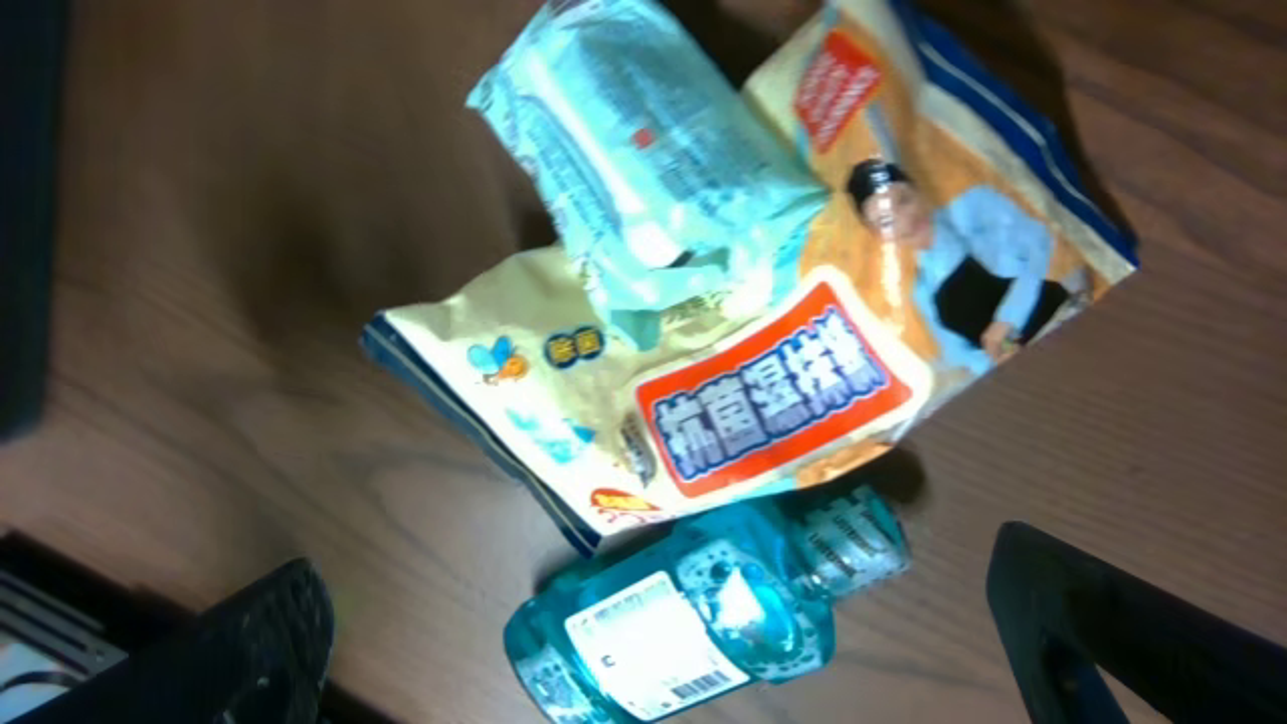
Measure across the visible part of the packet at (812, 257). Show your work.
True span ≈ 19.7 cm
Opposite edges: (506, 469), (1028, 110)
Span in pixels = sqrt((1028 - 506)^2 + (469 - 110)^2) = 634 px
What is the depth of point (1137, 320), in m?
0.209
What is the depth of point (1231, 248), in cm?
19.6
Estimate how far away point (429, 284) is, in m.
0.282
